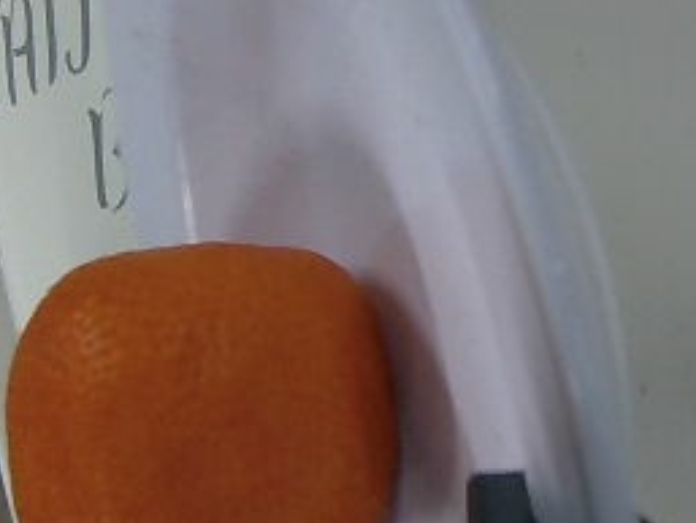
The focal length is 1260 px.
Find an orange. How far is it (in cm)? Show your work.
Pixel: (201, 413)
Edge pixels: (8, 459), (392, 411)
Span in pixels = sqrt((392 - 8)^2 + (459 - 411)^2) = 387 px
Actual span: about 6.1 cm
Distance = focal length * actual span / span in pixels = 1260 * 6.1 / 387 = 19.9 cm
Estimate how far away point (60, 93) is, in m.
0.340
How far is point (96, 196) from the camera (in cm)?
33.5
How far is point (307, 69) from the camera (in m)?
0.227
